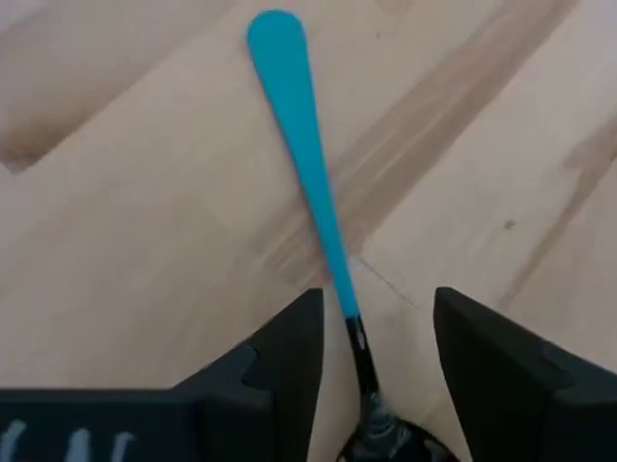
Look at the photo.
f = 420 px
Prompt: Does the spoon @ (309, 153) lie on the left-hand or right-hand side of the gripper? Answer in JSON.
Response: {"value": "left"}

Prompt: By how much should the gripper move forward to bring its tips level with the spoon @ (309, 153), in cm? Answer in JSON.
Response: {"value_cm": 4.5}

